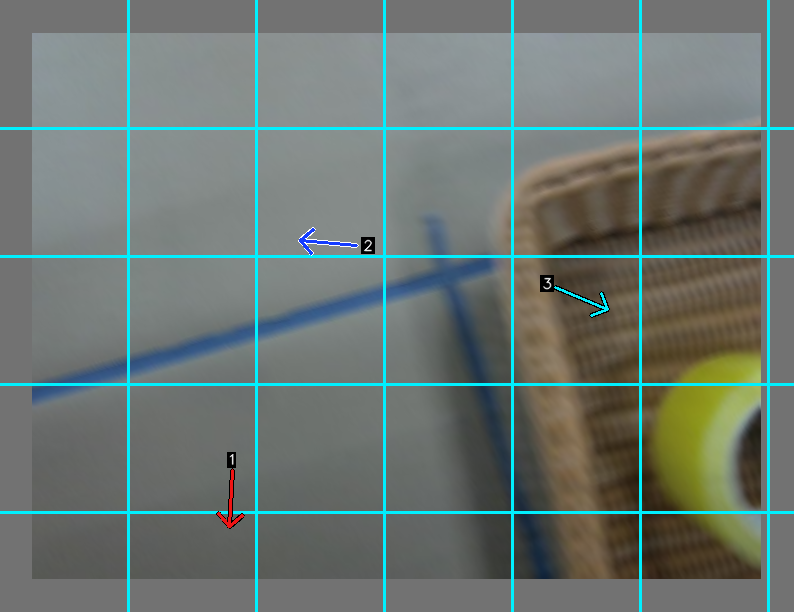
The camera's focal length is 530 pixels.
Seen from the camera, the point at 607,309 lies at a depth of 29.1 cm.
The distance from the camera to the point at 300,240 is 29.9 cm.
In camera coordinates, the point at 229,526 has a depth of 29.6 cm.
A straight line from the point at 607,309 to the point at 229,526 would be 24.2 cm long.
